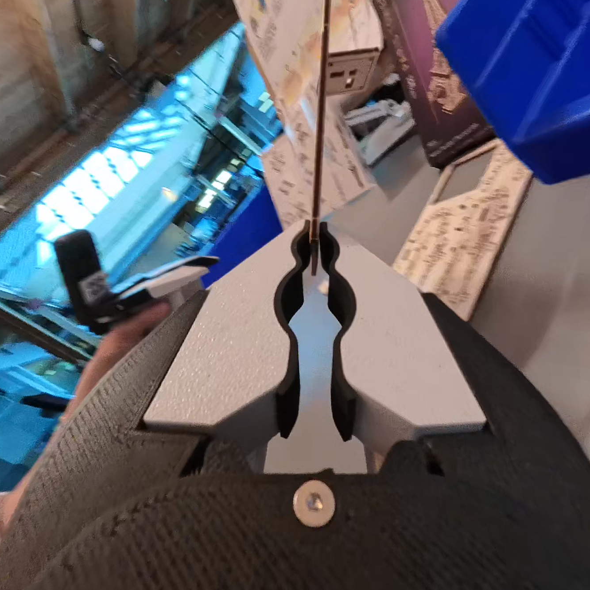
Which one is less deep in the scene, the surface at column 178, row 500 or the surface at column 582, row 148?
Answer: surface at column 178, row 500
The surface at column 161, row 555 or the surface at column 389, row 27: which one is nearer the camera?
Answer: surface at column 161, row 555
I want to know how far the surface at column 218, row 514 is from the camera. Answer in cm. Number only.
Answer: 5.3
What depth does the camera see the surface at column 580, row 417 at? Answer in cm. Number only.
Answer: 11.1
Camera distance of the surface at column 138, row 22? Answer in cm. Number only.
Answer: 421.7
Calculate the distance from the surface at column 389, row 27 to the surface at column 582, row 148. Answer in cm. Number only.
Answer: 27.1
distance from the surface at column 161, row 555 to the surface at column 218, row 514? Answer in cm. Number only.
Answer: 0.8
